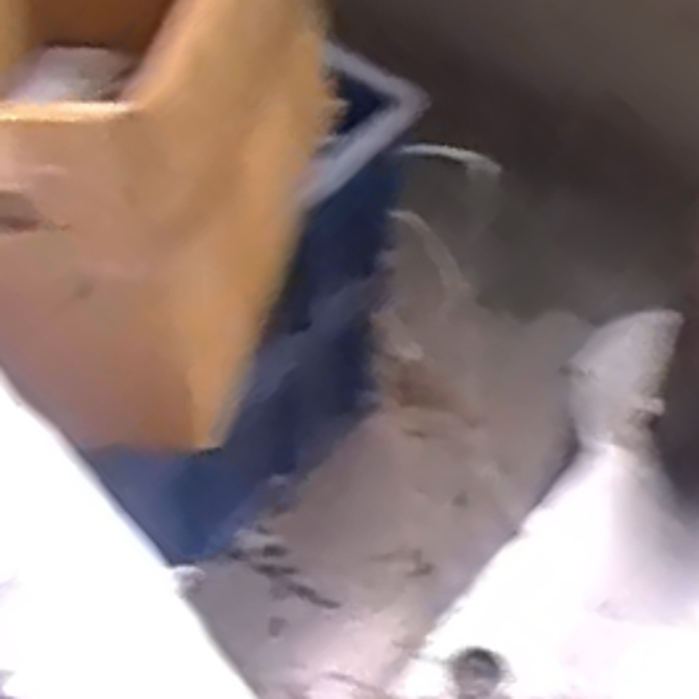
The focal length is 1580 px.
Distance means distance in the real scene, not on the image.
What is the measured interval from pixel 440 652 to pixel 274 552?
52.8cm

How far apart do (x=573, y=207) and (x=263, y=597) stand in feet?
1.383

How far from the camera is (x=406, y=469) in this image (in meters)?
1.156

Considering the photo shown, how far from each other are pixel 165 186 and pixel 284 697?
1.477 feet

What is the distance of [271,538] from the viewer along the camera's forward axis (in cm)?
110.4

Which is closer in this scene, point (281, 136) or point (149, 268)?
point (149, 268)

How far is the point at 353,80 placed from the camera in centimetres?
101.7

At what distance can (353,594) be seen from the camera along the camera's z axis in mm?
1133

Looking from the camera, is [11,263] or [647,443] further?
[11,263]

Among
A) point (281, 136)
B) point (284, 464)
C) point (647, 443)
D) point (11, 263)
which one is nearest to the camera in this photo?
point (647, 443)

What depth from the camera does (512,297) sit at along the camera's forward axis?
1322 millimetres

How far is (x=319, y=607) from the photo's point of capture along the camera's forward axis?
1090 mm

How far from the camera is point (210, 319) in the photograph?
77.4cm

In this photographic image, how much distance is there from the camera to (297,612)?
3.549 feet

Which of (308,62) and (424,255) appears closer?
(308,62)

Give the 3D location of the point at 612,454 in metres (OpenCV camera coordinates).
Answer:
(0.102, 0.040, 0.629)

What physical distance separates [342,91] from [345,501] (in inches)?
12.22

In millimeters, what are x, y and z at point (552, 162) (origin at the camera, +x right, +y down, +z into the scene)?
(160, -148, 1259)

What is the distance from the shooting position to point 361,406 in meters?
1.207

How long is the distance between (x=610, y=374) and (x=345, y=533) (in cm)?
53.1

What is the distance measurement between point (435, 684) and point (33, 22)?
51.4 cm

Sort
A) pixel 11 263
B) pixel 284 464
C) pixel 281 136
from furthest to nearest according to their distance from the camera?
pixel 284 464 > pixel 281 136 > pixel 11 263

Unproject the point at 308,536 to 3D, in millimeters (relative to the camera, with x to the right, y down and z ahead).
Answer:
(-30, 134, 1153)
